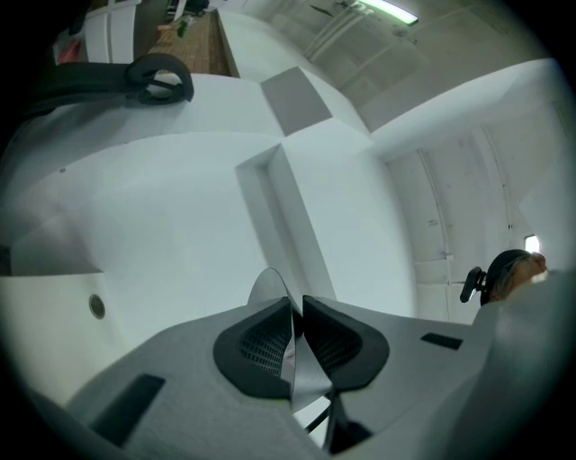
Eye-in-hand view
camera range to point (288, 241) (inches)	23
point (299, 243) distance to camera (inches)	21
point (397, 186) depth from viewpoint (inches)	45
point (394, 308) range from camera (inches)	28
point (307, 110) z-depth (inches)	17
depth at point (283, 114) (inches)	17
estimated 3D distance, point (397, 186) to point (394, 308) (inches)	45
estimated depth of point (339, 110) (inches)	19
